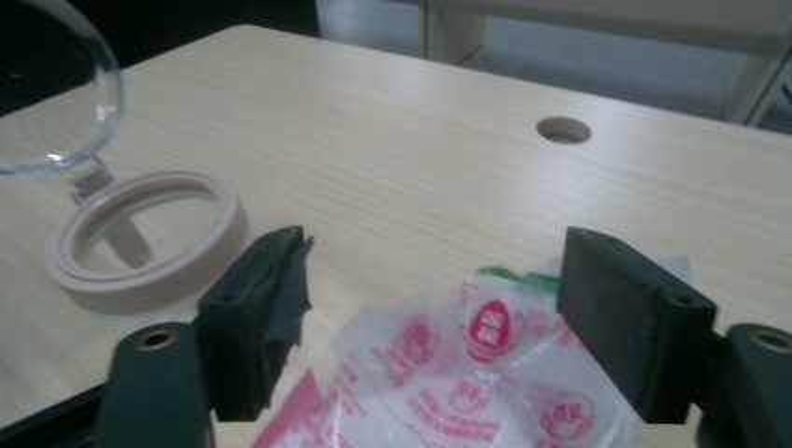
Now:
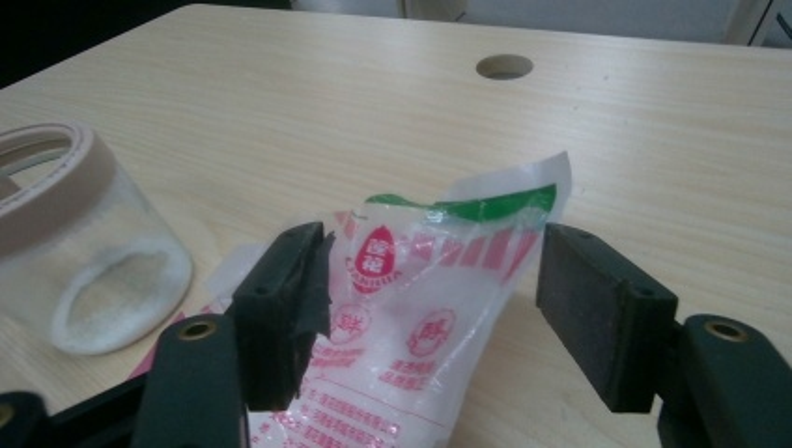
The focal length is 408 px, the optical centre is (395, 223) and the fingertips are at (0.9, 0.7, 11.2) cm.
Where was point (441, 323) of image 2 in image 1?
[577, 408]
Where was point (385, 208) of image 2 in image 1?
[498, 281]
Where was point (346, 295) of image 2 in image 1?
[462, 363]
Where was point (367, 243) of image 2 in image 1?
[481, 313]
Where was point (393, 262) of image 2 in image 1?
[508, 335]
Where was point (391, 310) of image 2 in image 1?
[513, 384]
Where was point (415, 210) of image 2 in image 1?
[529, 287]
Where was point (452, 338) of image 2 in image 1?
[598, 428]
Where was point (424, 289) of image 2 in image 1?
[545, 367]
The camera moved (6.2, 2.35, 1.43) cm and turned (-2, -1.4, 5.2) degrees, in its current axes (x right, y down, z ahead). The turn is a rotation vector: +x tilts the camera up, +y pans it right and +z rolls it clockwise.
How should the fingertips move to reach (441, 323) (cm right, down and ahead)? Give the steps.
In image 1: (577, 408)
Lens distortion: small
With the camera's turn undone = (577, 408) rotated by (2, 1.4, -5.2) degrees = (602, 376)
Parallax in x = 602 - 441 = 161 px
Pixels from centre = 602 - 395 = 207 px
Depth = (focal length * move right - pixels from centre * move ahead) / parallax = (408 * 6.2 - 207 * 1.43) / 161 = (2529.6 - 296.01) / 161 = 2233.59 / 161 = 13.9 cm
Right of the camera = (x - centre x) * depth / focal length = (441 - 395) * 13.9 / 408 = 1.6 cm
Down from the camera = (y - centre y) * depth / focal length = (323 - 223) * 13.9 / 408 = 3.4 cm
Offset = (right, down, depth) - fingertips = (1.6, 3.4, 13.9) - (0.9, 0.7, 11.2) = (0.7, 2.7, 2.7) cm
Is that point where the fingertips would close? no
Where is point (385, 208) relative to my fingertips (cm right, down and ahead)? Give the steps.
In image 1: (498, 281)
Lens distortion: small
With the camera's turn undone = (498, 281) rotated by (2, 1.4, -5.2) degrees = (512, 257)
Parallax in x = 512 - 385 = 127 px
Pixels from centre = 512 - 395 = 117 px
Depth = (focal length * move right - pixels from centre * move ahead) / parallax = (408 * 6.2 - 117 * 1.43) / 127 = (2529.6 - 167.31) / 127 = 2362.29 / 127 = 18.6 cm
Right of the camera = (x - centre x) * depth / focal length = (385 - 395) * 18.6 / 408 = -0.5 cm
Down from the camera = (y - centre y) * depth / focal length = (208 - 223) * 18.6 / 408 = -0.7 cm
Offset = (right, down, depth) - fingertips = (-0.5, -0.7, 18.6) - (0.9, 0.7, 11.2) = (-1.4, -1.4, 7.4) cm
Is that point where the fingertips would close? no
